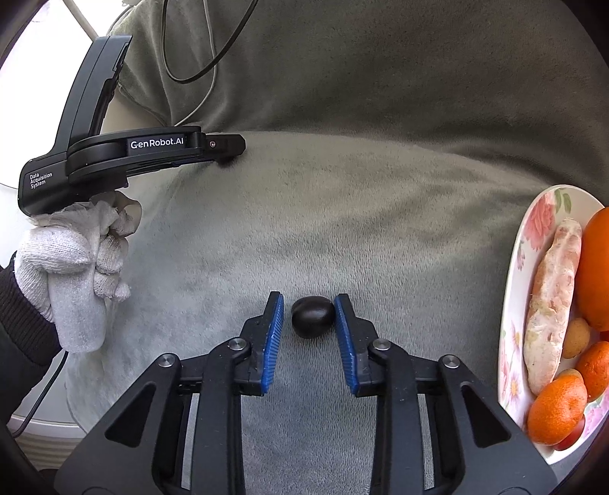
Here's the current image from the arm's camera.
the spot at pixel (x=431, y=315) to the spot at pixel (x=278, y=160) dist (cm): 15.7
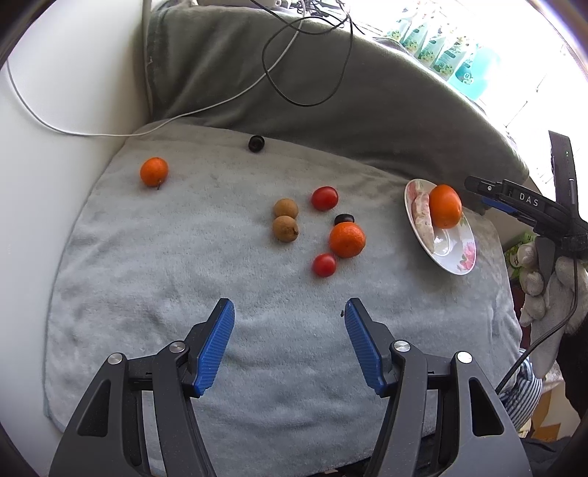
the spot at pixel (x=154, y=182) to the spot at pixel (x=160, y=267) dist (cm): 10.8
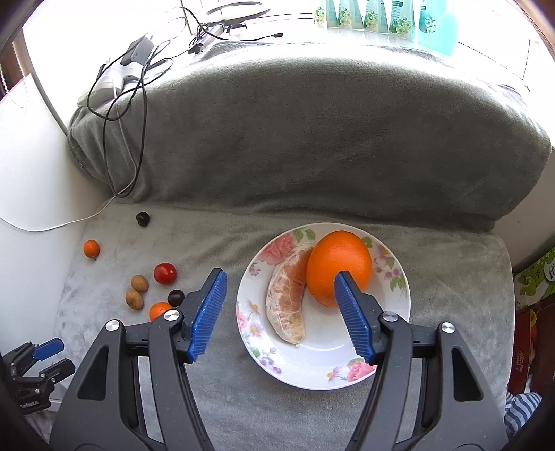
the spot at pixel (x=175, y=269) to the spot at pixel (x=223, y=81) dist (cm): 23.7
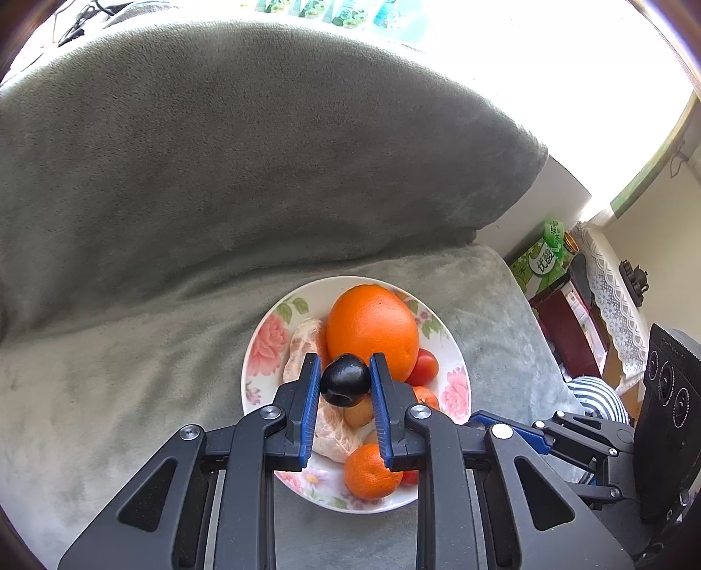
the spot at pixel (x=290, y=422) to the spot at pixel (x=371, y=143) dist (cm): 17.8
